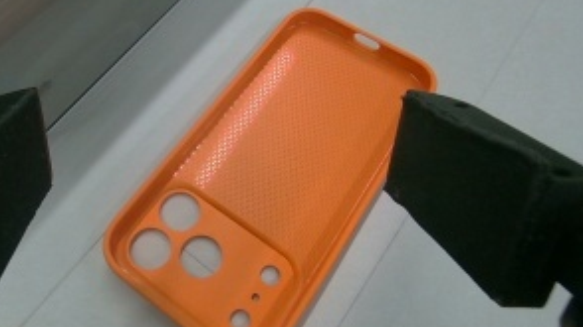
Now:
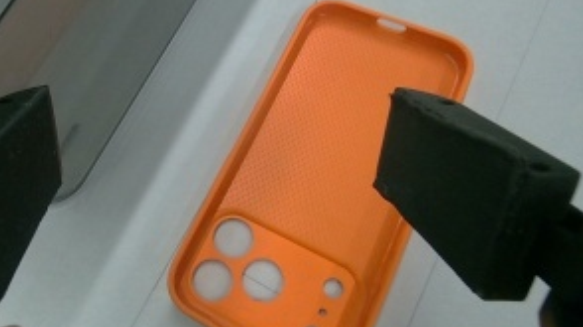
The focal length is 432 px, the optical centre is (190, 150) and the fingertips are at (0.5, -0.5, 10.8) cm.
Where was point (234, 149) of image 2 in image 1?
[195, 125]
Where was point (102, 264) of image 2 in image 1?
[42, 217]
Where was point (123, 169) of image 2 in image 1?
[85, 130]
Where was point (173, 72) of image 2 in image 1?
[153, 50]
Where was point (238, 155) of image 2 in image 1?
[198, 135]
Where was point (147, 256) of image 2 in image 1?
[89, 216]
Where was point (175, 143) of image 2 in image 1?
[141, 115]
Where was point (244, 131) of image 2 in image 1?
[207, 115]
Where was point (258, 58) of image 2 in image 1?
[237, 52]
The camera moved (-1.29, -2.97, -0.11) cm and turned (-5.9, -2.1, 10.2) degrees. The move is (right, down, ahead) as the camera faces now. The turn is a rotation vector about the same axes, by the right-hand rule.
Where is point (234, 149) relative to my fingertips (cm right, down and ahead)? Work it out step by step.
Match in image 1: (195, 125)
Lens distortion: small
With the camera's turn undone = (195, 125) rotated by (5.9, 2.1, -10.2) degrees = (202, 78)
Disparity in y = 78 - 149 = -71 px
Pixels from centre = 78 - 150 = -72 px
Depth = (focal length * move down - pixels from centre * move ahead) / disparity = (432 * (-2.97) - (-72) * (-0.11)) / (-71) = (-1283.04 - 7.92) / (-71) = -1290.96 / (-71) = 18.2 cm
Right of the camera = (x - centre x) * depth / focal length = (234 - 190) * 18.2 / 432 = 1.9 cm
Down from the camera = (y - centre y) * depth / focal length = (149 - 150) * 18.2 / 432 = 0.0 cm
From the fingertips = (right, down, depth) - fingertips = (1.9, 0.0, 18.2) - (0.5, -0.5, 10.8) = (1.4, 0.5, 7.4) cm
Is that point where the fingertips would close? no
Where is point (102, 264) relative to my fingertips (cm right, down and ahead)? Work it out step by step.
Match in image 1: (42, 217)
Lens distortion: small
With the camera's turn undone = (42, 217) rotated by (5.9, 2.1, -10.2) degrees = (71, 195)
Disparity in y = 195 - 264 = -69 px
Pixels from centre = 195 - 150 = 45 px
Depth = (focal length * move down - pixels from centre * move ahead) / disparity = (432 * (-2.97) - 45 * (-0.11)) / (-69) = (-1283.04 - (-4.95)) / (-69) = -1278.09 / (-69) = 18.5 cm
Right of the camera = (x - centre x) * depth / focal length = (102 - 190) * 18.5 / 432 = -3.8 cm
Down from the camera = (y - centre y) * depth / focal length = (264 - 150) * 18.5 / 432 = 4.9 cm
From the fingertips = (right, down, depth) - fingertips = (-3.8, 4.9, 18.5) - (0.5, -0.5, 10.8) = (-4.3, 5.4, 7.7) cm
Is that point where the fingertips would close? no
